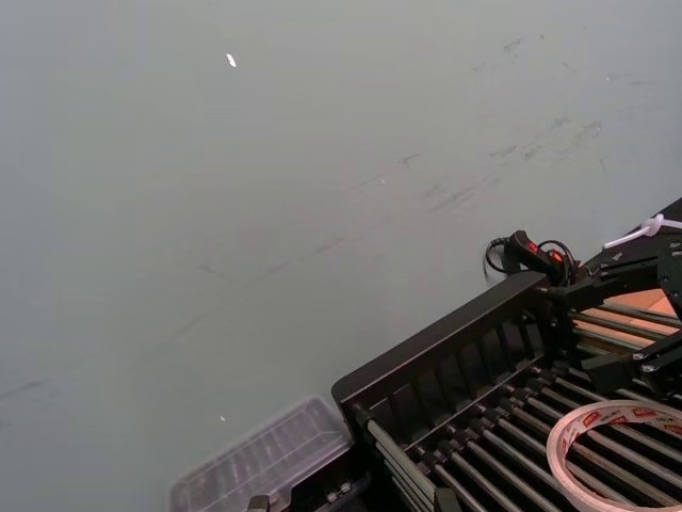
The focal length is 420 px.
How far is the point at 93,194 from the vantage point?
36.5 centimetres

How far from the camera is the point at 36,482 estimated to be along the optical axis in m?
0.399

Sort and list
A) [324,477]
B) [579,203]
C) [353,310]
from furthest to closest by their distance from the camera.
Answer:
[579,203] > [353,310] > [324,477]

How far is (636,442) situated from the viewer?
312 millimetres

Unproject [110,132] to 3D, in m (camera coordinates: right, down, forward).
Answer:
(-0.201, -0.106, 0.360)

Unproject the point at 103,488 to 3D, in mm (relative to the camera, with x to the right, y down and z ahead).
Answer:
(-240, 232, 418)

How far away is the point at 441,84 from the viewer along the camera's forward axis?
466 millimetres

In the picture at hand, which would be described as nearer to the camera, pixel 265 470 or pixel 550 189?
pixel 265 470

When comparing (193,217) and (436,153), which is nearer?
(193,217)

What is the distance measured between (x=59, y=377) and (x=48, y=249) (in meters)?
0.120

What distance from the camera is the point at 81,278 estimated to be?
1.233 ft

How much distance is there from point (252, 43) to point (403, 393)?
1.157 ft

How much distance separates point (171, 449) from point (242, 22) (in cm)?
42.0

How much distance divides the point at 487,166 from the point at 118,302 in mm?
429

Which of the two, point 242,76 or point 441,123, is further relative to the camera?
point 441,123

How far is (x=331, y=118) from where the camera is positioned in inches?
16.68

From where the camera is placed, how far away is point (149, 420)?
0.419 meters

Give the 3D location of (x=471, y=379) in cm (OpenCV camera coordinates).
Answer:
(12.7, 12.3, 42.1)

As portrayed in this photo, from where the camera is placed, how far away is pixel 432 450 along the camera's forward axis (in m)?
0.395

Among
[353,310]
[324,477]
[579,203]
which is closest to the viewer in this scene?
[324,477]

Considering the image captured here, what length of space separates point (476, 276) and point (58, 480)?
499 millimetres

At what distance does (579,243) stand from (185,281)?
1.713 feet

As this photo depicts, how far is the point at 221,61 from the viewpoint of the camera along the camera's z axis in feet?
1.228
